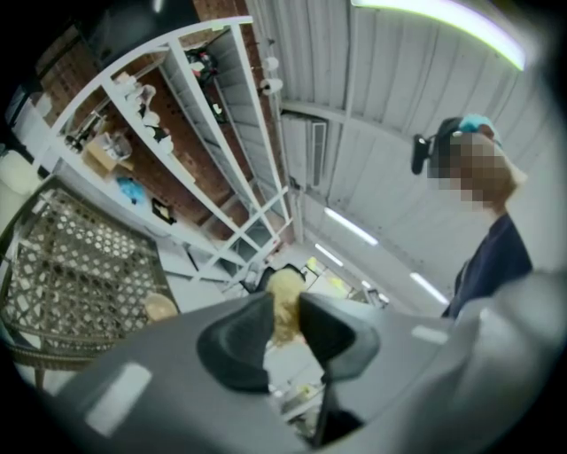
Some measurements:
Tell me: the yellow sponge seen at (285, 288) or the surface at (349, 237), which is nearer the camera? -> the yellow sponge seen at (285, 288)
depth from camera for the surface at (305, 243)
In metres, please. Round it. -> 5.4 meters
I want to know how far the surface at (349, 219) is from the camera. In metres, please. Round it. -> 2.2 meters
camera to the surface at (243, 124) distance pls
In metres, please. Round it. -> 1.2 meters
What distance separates the surface at (199, 262) from the camera? In metres, please. Round it. -> 1.7 meters
Which one is farther, camera-wise: the surface at (374, 151) or the surface at (231, 277)? -> the surface at (231, 277)
how far is the yellow sponge seen at (285, 288) from the surface at (374, 151) in real life
In metres, please. Round it. -> 1.9 meters
how far is it the surface at (231, 277) to the surface at (199, 262)
In metres, please. Round it. -> 0.8 meters
